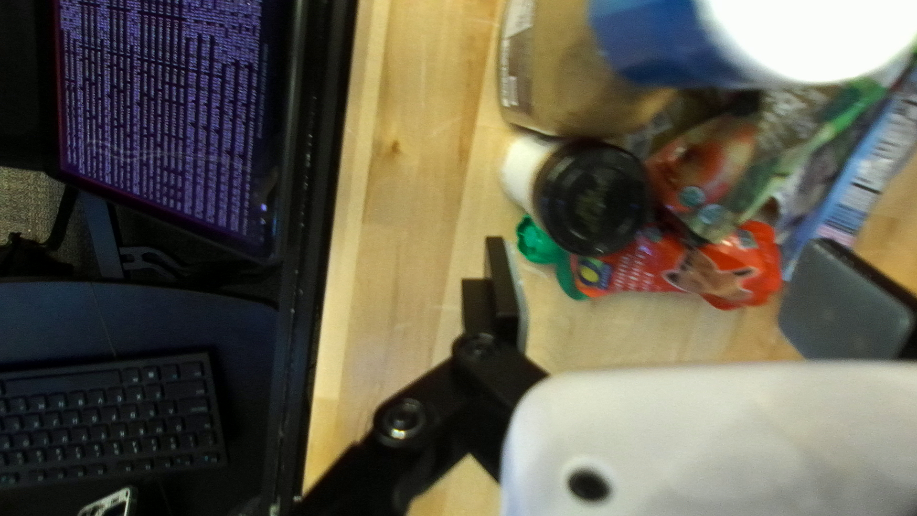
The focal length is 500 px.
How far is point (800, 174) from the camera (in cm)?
27.7
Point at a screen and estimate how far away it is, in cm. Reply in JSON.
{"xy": [163, 105], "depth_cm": 29.2}
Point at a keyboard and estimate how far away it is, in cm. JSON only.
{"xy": [105, 416], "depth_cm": 51.1}
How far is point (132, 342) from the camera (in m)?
0.513
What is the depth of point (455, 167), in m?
0.293
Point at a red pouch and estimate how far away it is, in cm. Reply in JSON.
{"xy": [668, 267], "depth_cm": 27.9}
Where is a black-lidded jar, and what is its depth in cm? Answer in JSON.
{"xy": [591, 195], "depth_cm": 19.2}
